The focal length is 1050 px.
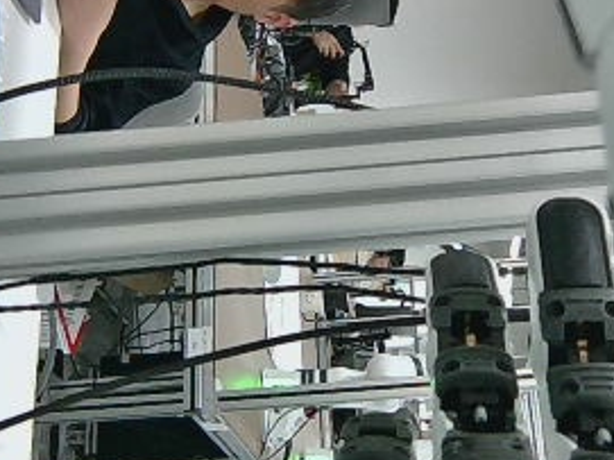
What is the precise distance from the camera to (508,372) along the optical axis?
20.9 centimetres

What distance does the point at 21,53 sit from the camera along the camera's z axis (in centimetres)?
133.4

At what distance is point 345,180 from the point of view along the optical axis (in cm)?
48.4

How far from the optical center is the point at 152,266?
0.493 metres

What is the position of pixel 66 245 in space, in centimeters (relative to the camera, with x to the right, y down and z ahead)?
(-11.0, 0.7, 49.3)

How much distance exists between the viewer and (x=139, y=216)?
0.489 meters

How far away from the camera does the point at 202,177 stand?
48.8cm

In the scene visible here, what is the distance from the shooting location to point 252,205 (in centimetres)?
48.5

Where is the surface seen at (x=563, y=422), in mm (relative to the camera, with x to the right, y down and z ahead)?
(48, 36, 195)

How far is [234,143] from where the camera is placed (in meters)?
0.493

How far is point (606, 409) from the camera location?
0.190 m

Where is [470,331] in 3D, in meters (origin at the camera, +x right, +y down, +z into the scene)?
(0.034, 0.021, 0.217)
